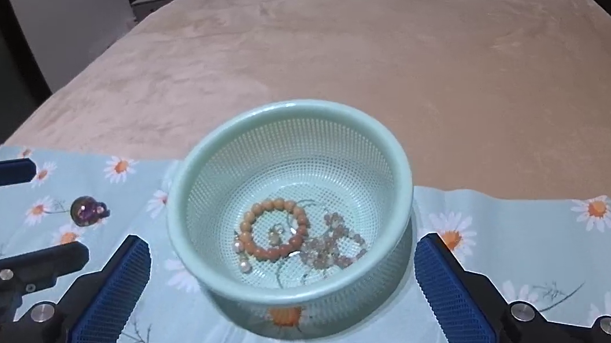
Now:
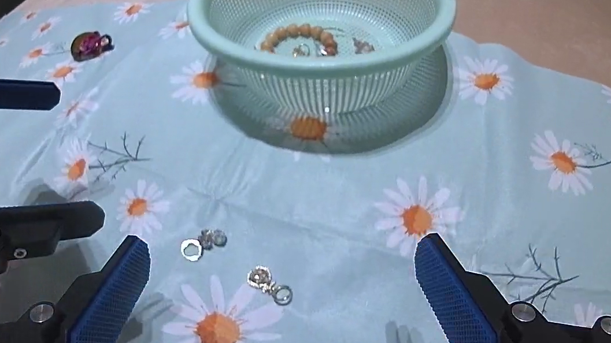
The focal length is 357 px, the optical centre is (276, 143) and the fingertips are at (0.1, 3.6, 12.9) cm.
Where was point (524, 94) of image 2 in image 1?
[486, 247]
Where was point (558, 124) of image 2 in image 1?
[519, 270]
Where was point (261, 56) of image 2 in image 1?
[237, 289]
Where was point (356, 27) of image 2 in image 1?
[327, 191]
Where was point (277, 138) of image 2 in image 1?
[260, 327]
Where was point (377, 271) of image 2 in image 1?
out of view
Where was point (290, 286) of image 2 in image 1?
out of view
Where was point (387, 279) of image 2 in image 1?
out of view
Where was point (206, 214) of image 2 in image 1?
out of view
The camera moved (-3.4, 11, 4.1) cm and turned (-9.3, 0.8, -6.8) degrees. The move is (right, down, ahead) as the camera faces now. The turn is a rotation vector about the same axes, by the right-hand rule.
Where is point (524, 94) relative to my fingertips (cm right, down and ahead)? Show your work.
Same point in image 1: (486, 247)
Lens distortion: too large to triangulate
Depth ≈ 24.4 cm
Right of the camera ≈ 20.7 cm
Down from the camera ≈ -4.0 cm
Offset = (right, down, depth) - fingertips = (20.7, -4.0, 24.4) - (0.1, 3.6, 12.9) = (20.6, -7.6, 11.5) cm
Is that point where the fingertips would close? no
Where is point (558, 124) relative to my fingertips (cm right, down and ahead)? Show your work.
Same point in image 1: (519, 270)
Lens distortion: too large to triangulate
Depth ≈ 22.5 cm
Right of the camera ≈ 23.1 cm
Down from the camera ≈ -1.5 cm
Offset = (right, down, depth) - fingertips = (23.1, -1.5, 22.5) - (0.1, 3.6, 12.9) = (23.0, -5.1, 9.6) cm
Is that point where the fingertips would close? no
